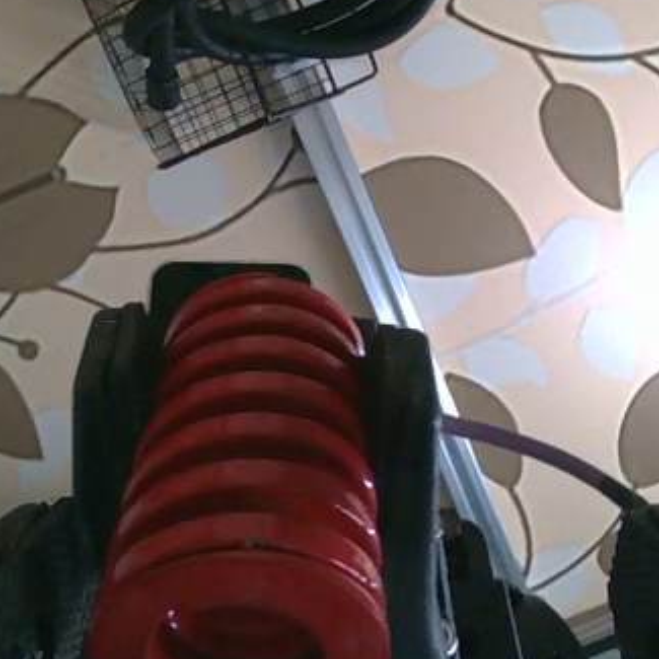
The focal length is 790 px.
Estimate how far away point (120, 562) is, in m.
0.074
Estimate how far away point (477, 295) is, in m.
0.645
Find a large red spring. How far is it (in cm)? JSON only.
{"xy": [242, 611], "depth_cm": 7.9}
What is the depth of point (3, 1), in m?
0.583
